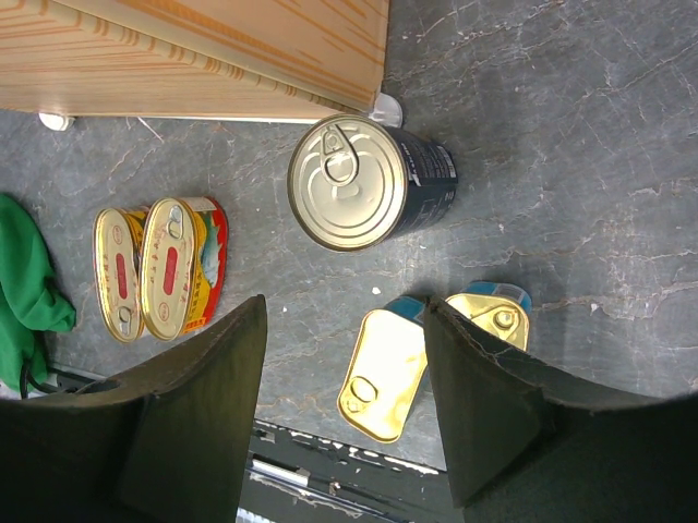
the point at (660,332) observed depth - 264 millimeters
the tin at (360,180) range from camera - 229 millimeters
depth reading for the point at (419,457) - 360 millimeters
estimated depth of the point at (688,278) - 253 millimeters
